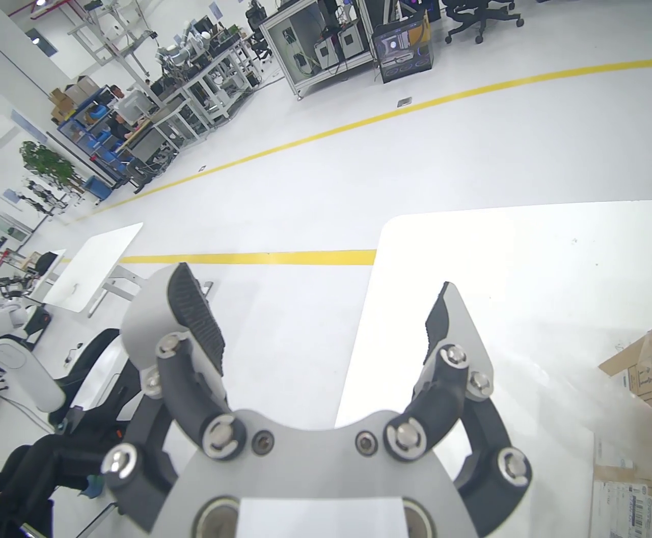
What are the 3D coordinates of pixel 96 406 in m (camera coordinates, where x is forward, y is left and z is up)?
(1.251, 1.223, -0.745)

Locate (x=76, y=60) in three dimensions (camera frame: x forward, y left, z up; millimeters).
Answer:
(4238, 4840, 4219)

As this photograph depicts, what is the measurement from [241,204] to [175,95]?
11.200 feet

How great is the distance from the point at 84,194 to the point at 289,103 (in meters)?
5.912

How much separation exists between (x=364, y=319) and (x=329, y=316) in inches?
30.38

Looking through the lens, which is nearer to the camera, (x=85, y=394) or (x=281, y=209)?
(x=85, y=394)

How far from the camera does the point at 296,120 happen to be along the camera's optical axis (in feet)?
9.184

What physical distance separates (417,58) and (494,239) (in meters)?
2.578

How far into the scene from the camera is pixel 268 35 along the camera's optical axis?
2.634 meters

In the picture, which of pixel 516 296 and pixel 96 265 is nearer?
pixel 516 296

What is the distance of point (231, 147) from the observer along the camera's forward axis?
3318 mm

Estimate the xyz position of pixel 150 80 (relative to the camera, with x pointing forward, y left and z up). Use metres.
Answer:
(4.349, 3.202, 3.641)

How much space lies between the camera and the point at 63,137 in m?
4.410

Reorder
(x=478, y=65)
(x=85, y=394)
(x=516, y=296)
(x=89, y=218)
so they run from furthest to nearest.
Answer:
(x=89, y=218), (x=478, y=65), (x=85, y=394), (x=516, y=296)

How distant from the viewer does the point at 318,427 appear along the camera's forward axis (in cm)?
101.1

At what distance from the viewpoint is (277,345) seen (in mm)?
1316

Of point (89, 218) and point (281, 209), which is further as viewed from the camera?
point (89, 218)

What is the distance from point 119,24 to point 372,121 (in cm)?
518.5

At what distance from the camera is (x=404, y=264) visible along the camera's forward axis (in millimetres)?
536

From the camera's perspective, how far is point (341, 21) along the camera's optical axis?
9.061ft

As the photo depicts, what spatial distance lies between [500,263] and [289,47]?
352.1 centimetres

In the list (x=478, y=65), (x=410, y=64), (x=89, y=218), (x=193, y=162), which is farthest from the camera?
(x=89, y=218)

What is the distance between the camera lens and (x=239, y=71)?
4.190m
